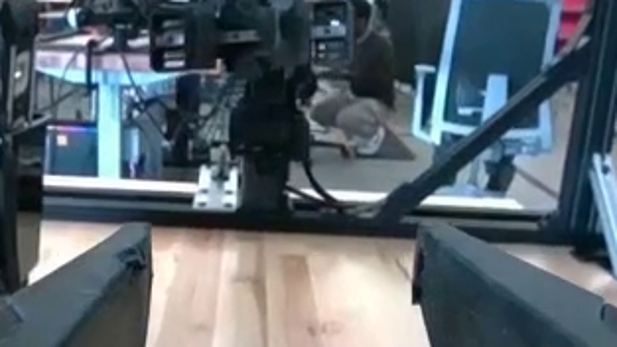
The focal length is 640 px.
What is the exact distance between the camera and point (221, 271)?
0.625 metres

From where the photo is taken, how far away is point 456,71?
9.304 ft

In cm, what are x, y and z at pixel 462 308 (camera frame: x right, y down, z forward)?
(2.1, 1.9, 9.4)

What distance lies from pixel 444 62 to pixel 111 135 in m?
1.469

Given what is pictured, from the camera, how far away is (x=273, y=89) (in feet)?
2.239

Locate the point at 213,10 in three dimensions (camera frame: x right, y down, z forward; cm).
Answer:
(-8.5, -14.4, 55.5)

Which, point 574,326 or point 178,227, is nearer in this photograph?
point 574,326

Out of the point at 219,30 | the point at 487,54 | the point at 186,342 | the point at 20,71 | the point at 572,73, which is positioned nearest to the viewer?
the point at 20,71

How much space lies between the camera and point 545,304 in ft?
0.261

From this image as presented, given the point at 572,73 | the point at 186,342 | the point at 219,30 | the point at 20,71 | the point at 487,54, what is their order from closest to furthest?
the point at 20,71 → the point at 186,342 → the point at 219,30 → the point at 572,73 → the point at 487,54

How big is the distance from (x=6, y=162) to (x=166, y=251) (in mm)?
303

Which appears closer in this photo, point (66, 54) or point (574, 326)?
point (574, 326)

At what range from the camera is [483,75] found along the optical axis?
284.2 cm

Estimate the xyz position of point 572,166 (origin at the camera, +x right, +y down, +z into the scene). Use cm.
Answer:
(29.4, -0.9, 75.6)

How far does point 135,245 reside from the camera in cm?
9.2

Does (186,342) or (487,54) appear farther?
(487,54)

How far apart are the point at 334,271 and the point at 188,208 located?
19.0cm

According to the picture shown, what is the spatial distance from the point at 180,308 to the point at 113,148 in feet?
5.986

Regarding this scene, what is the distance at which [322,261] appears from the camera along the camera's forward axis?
0.671 metres

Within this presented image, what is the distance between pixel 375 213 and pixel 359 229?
2.6 centimetres

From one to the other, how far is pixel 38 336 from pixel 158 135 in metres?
2.675

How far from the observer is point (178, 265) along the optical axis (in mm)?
626

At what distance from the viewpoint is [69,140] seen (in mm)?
2358
